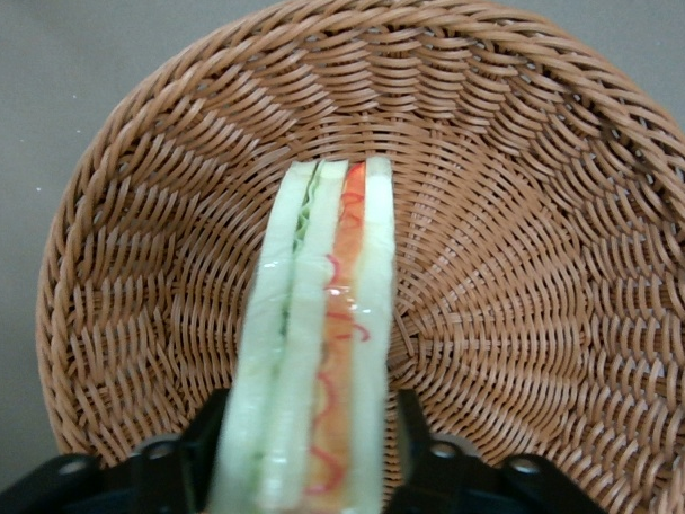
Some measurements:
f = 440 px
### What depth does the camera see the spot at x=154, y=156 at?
7.2 inches

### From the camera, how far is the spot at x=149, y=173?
7.4 inches

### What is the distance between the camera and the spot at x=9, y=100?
8.9 inches

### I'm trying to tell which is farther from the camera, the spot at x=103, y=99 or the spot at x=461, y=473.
the spot at x=103, y=99

